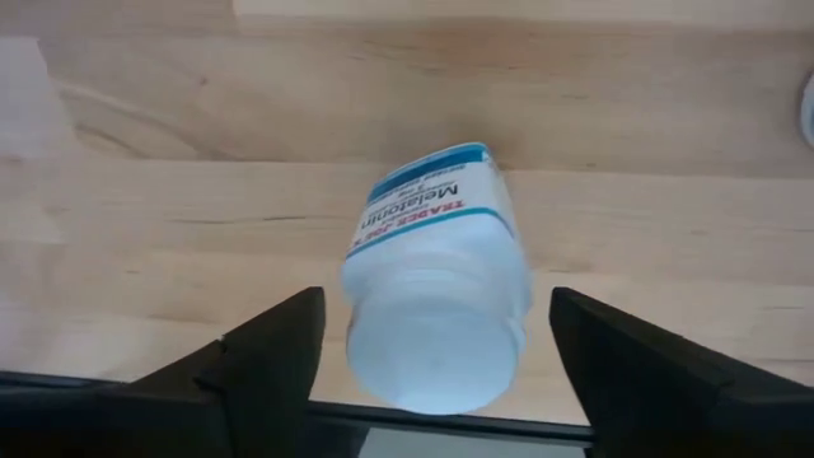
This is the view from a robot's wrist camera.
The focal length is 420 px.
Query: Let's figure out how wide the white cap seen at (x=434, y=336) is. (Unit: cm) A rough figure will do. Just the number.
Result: 4
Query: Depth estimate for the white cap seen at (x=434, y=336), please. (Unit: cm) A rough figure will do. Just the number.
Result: 9
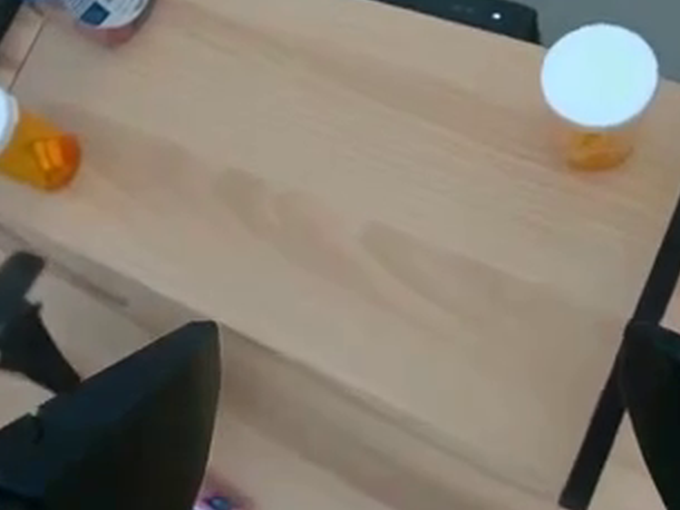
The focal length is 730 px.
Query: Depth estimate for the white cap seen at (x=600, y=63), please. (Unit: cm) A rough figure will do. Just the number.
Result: 29
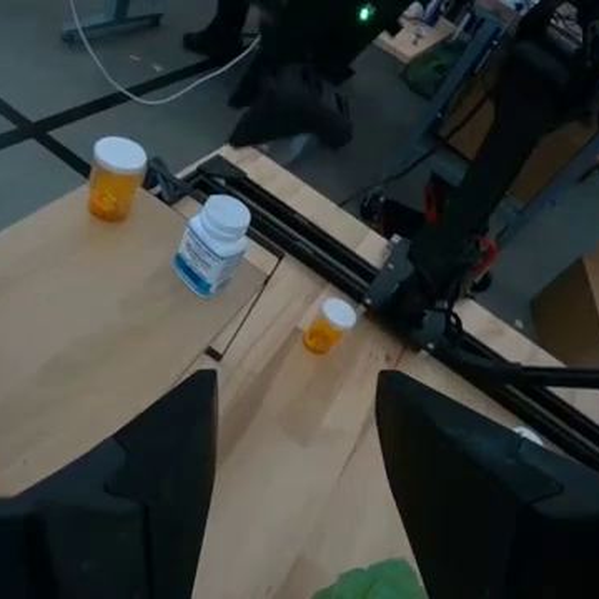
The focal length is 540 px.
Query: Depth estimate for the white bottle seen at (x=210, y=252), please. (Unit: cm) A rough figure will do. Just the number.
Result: 45
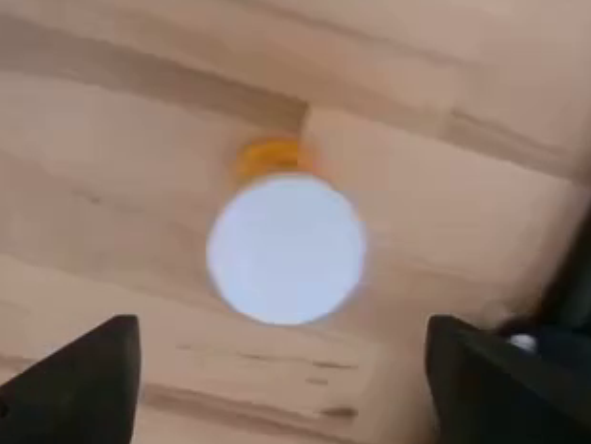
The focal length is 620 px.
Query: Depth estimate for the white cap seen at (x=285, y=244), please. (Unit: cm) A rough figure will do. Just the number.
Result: 18
